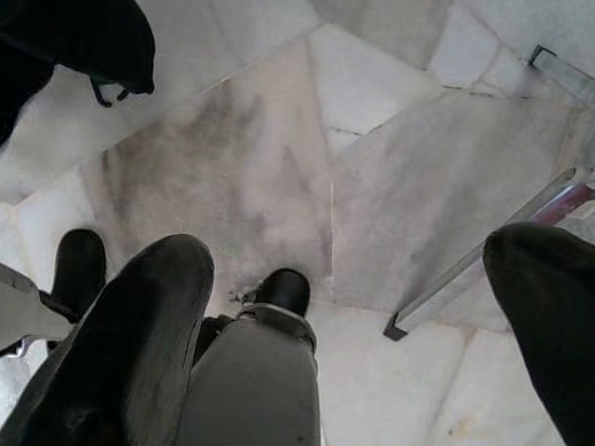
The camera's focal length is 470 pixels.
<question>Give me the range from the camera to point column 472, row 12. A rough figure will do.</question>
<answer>approx. 59 centimeters</answer>
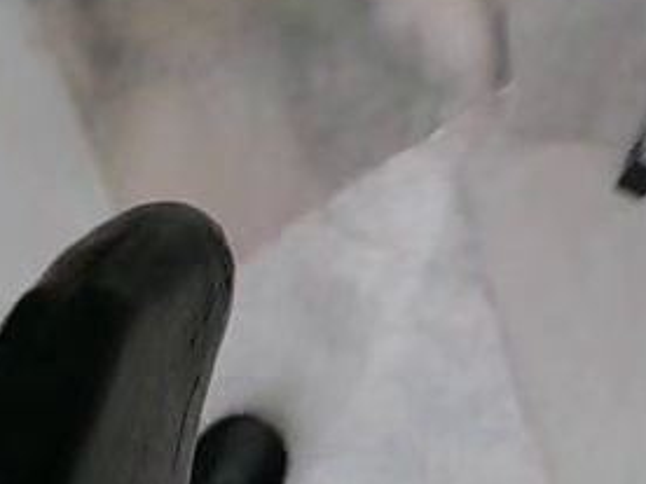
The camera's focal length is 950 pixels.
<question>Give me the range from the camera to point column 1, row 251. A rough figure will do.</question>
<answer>approx. 60 centimeters</answer>
